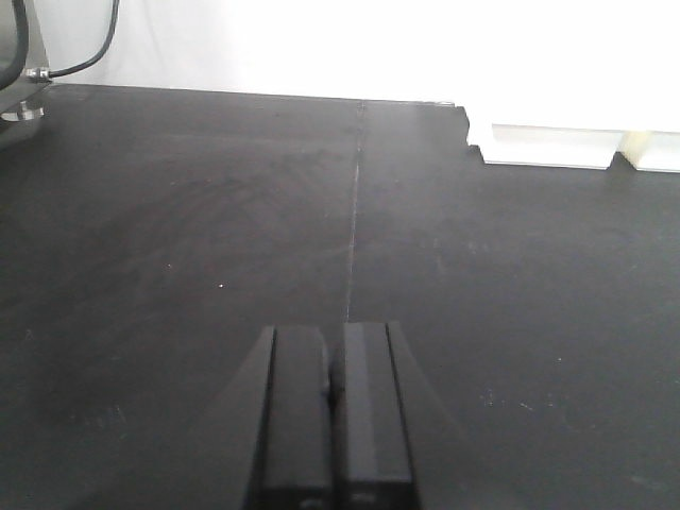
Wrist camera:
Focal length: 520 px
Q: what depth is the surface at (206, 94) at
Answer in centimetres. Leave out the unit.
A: 75.4
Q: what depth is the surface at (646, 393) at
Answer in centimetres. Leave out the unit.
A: 30.8
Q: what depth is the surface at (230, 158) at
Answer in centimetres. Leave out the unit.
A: 57.1
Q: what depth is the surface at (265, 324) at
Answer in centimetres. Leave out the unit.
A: 35.0
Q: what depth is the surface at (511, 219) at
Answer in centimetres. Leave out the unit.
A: 47.3
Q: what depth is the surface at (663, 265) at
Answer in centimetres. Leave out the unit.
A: 41.9
